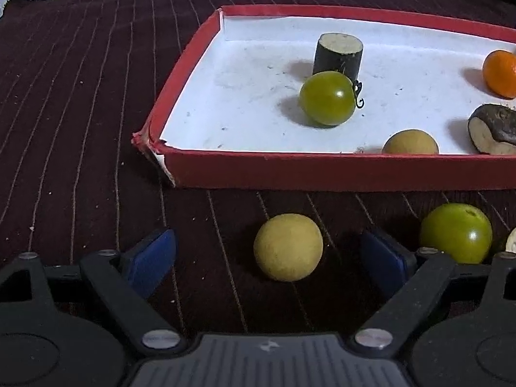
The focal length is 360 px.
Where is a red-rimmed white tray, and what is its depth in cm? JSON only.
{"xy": [227, 123], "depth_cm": 22.6}
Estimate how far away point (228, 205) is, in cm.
17.5
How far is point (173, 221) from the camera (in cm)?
16.9
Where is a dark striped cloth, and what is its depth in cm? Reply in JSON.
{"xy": [17, 154], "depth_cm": 20.6}
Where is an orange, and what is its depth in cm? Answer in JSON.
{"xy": [504, 71], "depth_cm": 23.5}
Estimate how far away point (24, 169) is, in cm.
19.5
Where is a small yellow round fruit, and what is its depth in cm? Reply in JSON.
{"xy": [289, 243], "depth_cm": 13.4}
